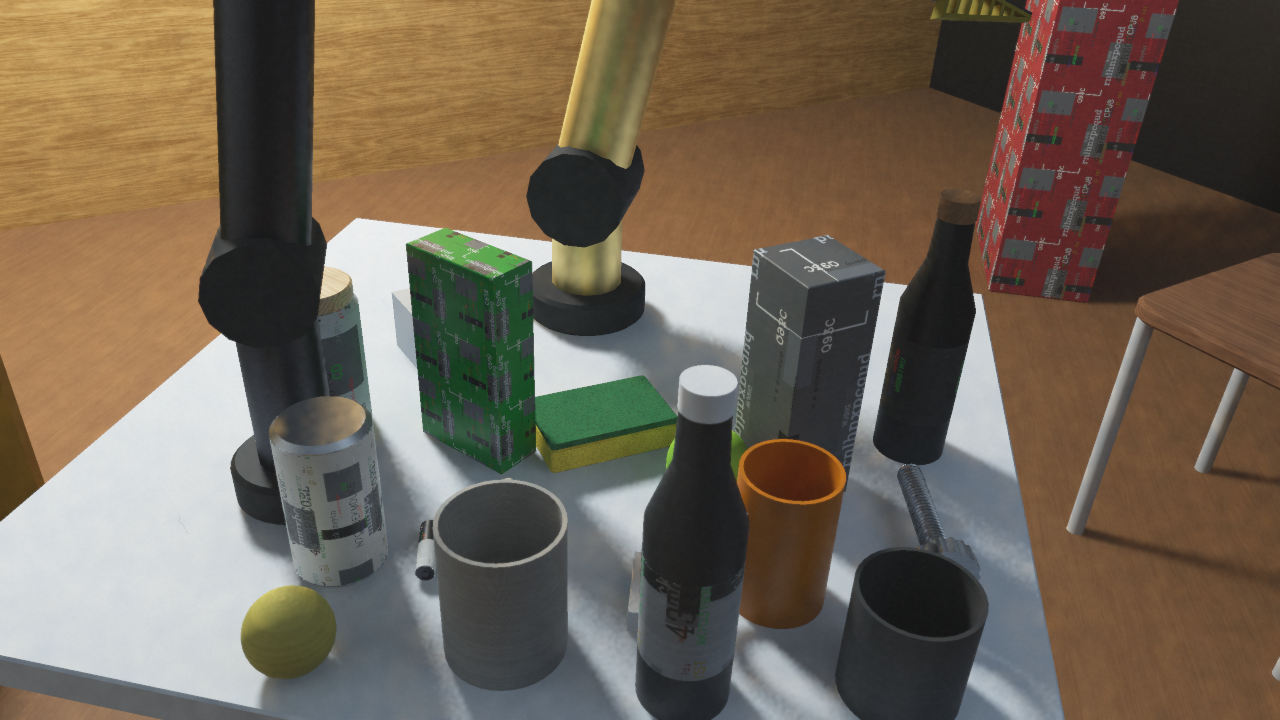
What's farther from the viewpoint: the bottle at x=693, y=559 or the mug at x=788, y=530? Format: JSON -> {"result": "mug"}
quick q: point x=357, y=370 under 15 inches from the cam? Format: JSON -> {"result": false}
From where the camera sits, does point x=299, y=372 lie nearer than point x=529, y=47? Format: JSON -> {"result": true}
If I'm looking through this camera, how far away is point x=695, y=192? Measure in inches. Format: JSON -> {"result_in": 122.8}
